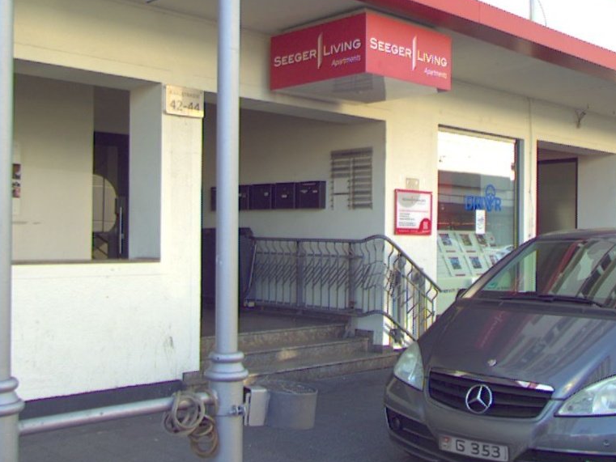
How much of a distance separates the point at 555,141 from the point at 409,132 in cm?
393

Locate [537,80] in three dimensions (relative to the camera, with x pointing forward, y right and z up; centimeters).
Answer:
(1048, 292, 185)

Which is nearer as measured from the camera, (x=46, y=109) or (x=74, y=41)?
(x=74, y=41)

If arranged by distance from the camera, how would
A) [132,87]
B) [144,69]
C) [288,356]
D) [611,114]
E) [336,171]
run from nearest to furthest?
[144,69] < [132,87] < [288,356] < [336,171] < [611,114]

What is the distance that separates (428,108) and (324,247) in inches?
78.9

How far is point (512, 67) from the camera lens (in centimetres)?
958

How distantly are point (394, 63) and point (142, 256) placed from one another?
9.00 ft

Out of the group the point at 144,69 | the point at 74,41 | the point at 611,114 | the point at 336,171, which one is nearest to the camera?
the point at 74,41

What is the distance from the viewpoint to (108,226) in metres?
8.92

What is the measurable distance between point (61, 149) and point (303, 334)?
998 cm

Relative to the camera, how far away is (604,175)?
44.6 ft

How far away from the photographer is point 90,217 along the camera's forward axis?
863 cm

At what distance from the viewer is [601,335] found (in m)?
4.58

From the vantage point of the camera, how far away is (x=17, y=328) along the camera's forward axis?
5991 millimetres

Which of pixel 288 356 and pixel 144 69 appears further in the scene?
pixel 288 356

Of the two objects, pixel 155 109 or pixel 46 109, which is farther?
pixel 46 109

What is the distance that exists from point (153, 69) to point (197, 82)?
0.48m

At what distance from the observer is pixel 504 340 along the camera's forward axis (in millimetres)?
4789

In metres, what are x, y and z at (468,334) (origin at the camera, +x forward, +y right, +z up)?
(4.98, 0.98, -0.61)

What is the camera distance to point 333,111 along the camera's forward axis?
8761 mm

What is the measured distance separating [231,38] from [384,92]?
21.0ft

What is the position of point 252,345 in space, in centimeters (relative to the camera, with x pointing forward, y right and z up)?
(810, -57, -112)

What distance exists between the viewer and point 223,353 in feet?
25.1
